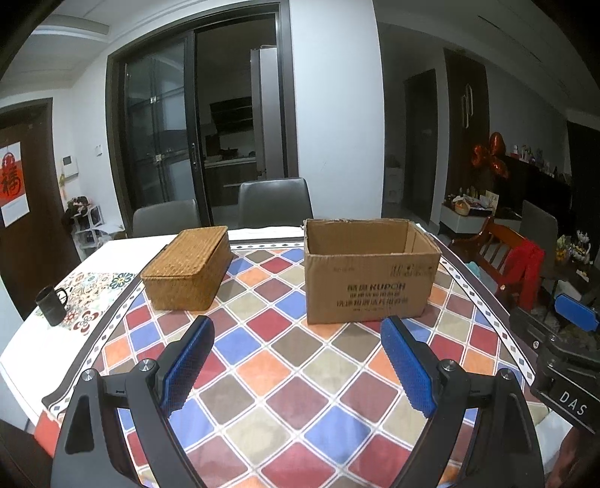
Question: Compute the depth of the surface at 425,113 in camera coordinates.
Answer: 235.8cm.

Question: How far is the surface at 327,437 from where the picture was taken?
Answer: 22.9cm.

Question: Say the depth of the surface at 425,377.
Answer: 6.5cm.

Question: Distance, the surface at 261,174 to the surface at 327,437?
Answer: 176.9cm.

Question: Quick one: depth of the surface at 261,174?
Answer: 173.2cm.

